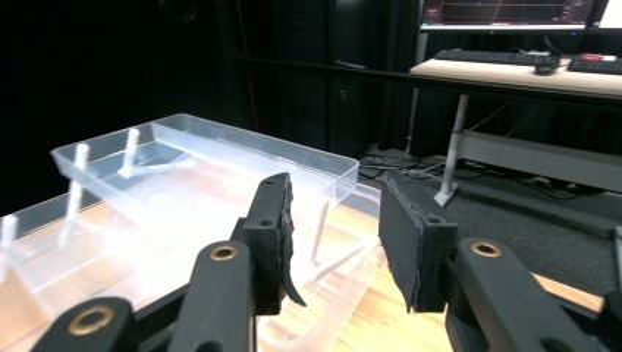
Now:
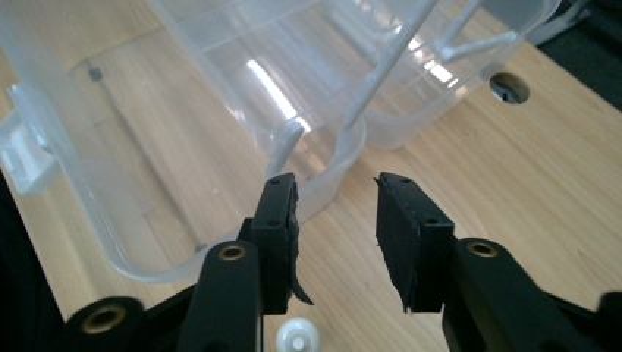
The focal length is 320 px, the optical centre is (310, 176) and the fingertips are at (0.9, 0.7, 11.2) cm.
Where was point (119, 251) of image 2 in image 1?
out of view
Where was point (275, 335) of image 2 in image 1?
out of view
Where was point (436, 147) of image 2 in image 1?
[363, 347]
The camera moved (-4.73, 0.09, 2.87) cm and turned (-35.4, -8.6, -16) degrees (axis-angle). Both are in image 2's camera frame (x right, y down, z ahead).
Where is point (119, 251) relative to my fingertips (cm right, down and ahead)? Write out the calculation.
Match in image 1: out of view, so can't triangulate
Depth ~ 19.3 cm
Right of the camera = (x - centre x) * depth / focal length = (119 - 310) * 19.3 / 320 = -11.5 cm
Down from the camera = (y - centre y) * depth / focal length = (251 - 176) * 19.3 / 320 = 4.5 cm
Offset = (right, down, depth) - fingertips = (-11.5, 4.5, 19.3) - (0.9, 0.7, 11.2) = (-12.4, 3.8, 8.1) cm
Between the fingers? no
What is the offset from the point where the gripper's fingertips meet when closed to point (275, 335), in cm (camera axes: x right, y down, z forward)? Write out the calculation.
Match in image 1: out of view, so can't triangulate
Depth ~ 25.9 cm
Right of the camera = (x - centre x) * depth / focal length = (275 - 310) * 25.9 / 320 = -2.8 cm
Down from the camera = (y - centre y) * depth / focal length = (335 - 176) * 25.9 / 320 = 12.9 cm
Offset = (right, down, depth) - fingertips = (-2.8, 12.9, 25.9) - (0.9, 0.7, 11.2) = (-3.7, 12.2, 14.7) cm
Between the fingers? no
